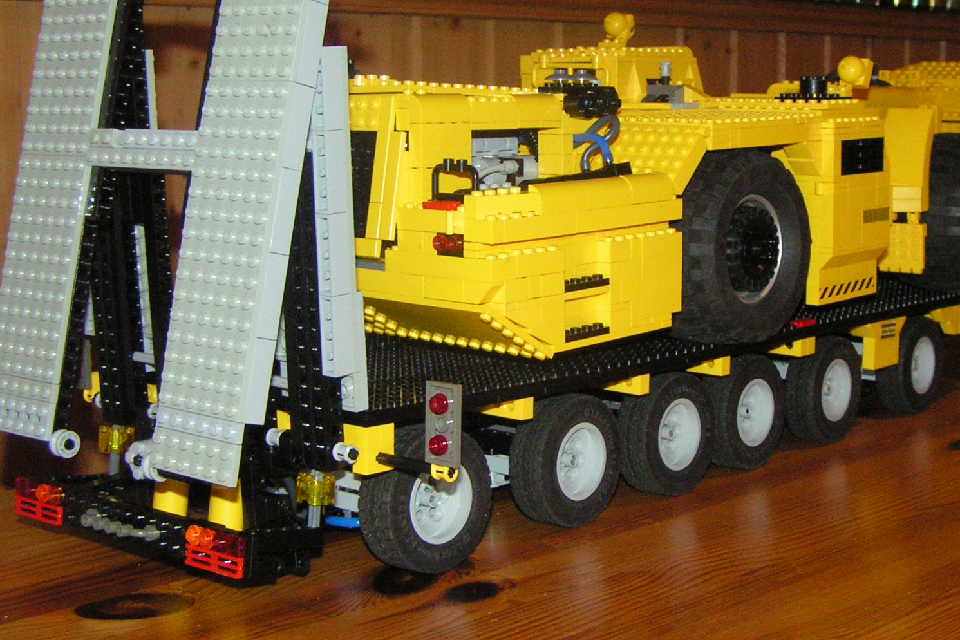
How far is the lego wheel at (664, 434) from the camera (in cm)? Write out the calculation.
Endpoints: (667, 372), (667, 496)
Actual span ≈ 6.3 cm
Apparent span = 496 − 372 = 124 px
Focal length ≈ 1600 px
Distance from the camera = focal length × actual span / apparent span = 1600 × 6.3 / 124 = 81.3 cm
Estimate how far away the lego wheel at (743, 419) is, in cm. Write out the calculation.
Endpoints: (745, 354), (745, 470)
Actual span ≈ 6.3 cm
Apparent span = 470 − 354 = 116 px
Distance from the camera = focal length × actual span / apparent span = 1600 × 6.3 / 116 = 86.9 cm
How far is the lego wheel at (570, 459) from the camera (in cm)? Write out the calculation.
Endpoints: (565, 394), (565, 526)
Actual span ≈ 6.3 cm
Apparent span = 526 − 394 = 132 px
Distance from the camera = focal length × actual span / apparent span = 1600 × 6.3 / 132 = 76.4 cm
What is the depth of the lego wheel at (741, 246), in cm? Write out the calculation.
Endpoints: (752, 148), (735, 344)
Actual span ≈ 10.2 cm
Apparent span = √((752 − 735)² + (344 − 148)²) = 197 px
Distance from the camera = focal length × actual span / apparent span = 1600 × 10.2 / 197 = 82.8 cm
